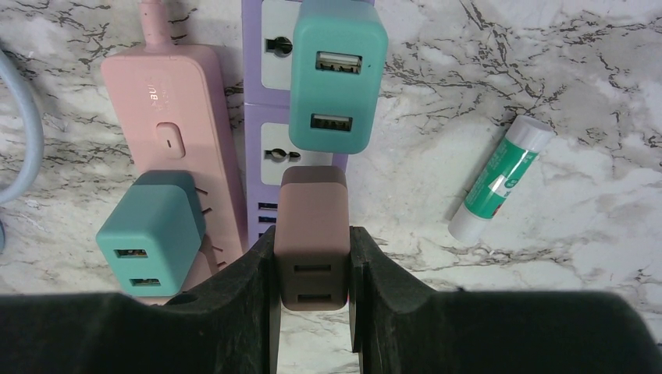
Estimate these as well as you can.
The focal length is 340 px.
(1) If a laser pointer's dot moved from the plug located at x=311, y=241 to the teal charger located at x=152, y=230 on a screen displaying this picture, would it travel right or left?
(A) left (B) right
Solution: A
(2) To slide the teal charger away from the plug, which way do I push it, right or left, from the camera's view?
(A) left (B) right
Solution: A
